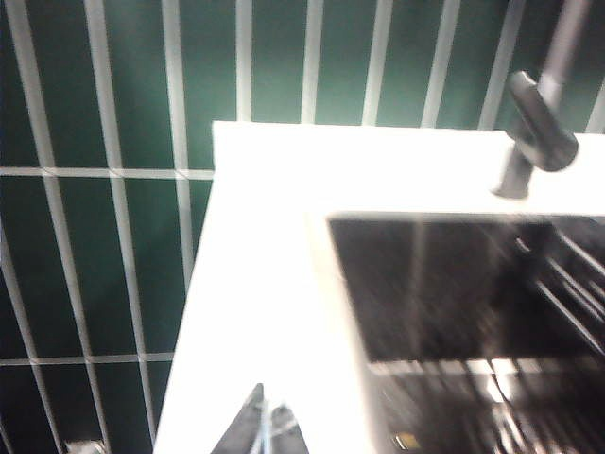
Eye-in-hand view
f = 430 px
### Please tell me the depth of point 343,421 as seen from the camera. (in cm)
20.9 cm

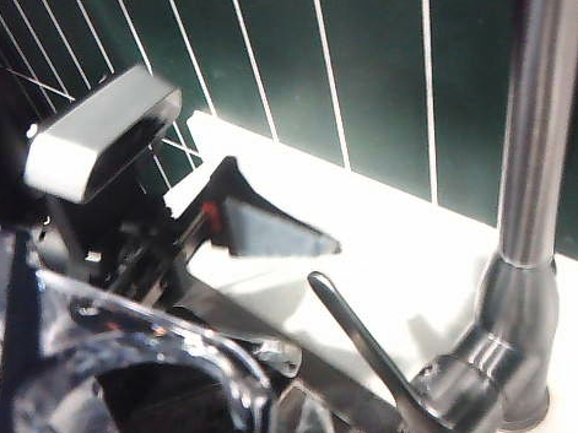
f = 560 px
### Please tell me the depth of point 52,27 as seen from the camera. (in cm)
64.1 cm

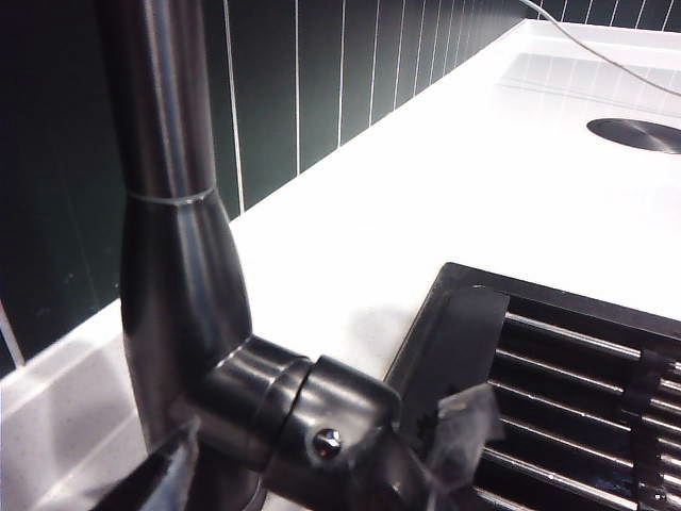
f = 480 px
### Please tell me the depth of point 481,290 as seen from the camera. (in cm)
34.5 cm

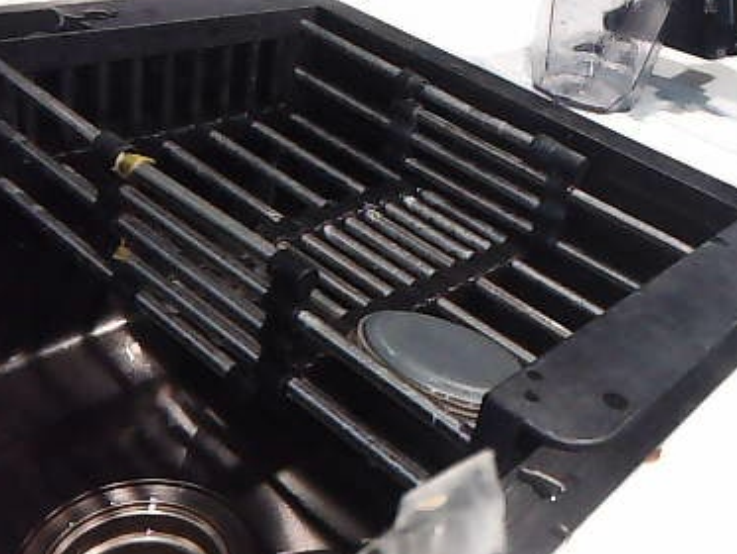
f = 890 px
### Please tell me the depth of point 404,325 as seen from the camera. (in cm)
38.4 cm

